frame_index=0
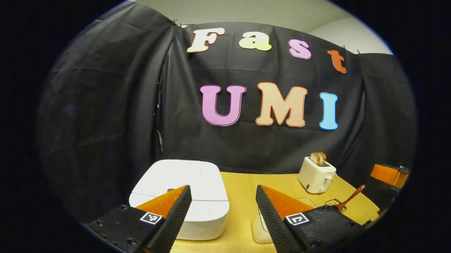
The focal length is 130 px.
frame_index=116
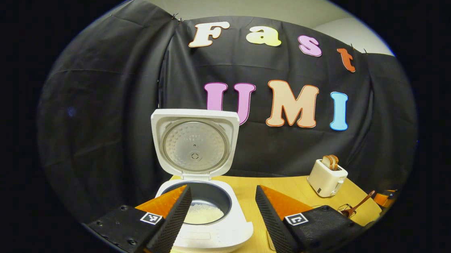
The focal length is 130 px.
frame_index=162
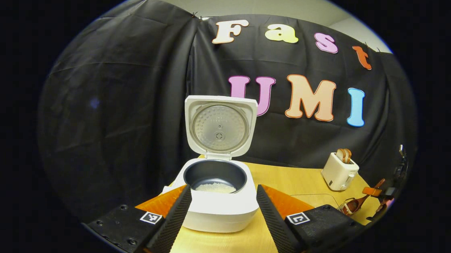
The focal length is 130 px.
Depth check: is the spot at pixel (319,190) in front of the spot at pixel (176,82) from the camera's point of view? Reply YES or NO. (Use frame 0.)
YES
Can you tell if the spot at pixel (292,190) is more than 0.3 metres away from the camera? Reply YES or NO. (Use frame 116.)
YES
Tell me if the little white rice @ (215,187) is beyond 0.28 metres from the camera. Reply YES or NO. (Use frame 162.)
YES
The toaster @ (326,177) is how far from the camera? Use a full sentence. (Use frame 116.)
The picture puts the toaster @ (326,177) at a depth of 0.404 metres.
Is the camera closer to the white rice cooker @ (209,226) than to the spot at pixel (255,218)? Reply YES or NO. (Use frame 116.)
YES
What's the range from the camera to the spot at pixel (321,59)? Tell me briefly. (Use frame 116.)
The depth at the spot at pixel (321,59) is 0.542 metres.
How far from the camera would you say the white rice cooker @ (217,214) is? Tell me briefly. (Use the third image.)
The white rice cooker @ (217,214) sits 0.183 metres from the camera.
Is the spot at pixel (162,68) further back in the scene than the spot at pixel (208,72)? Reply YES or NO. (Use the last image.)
NO
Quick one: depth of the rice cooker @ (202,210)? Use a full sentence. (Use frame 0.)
The rice cooker @ (202,210) appears at a camera distance of 0.195 metres.
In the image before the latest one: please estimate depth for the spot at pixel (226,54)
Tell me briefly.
The depth of the spot at pixel (226,54) is 0.662 metres.
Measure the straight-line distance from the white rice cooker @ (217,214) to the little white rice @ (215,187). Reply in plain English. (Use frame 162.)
Straight-line distance, the white rice cooker @ (217,214) to the little white rice @ (215,187): 0.244 metres.
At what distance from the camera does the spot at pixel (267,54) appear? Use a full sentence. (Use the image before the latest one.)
Looking through the camera, the spot at pixel (267,54) is about 0.618 metres away.
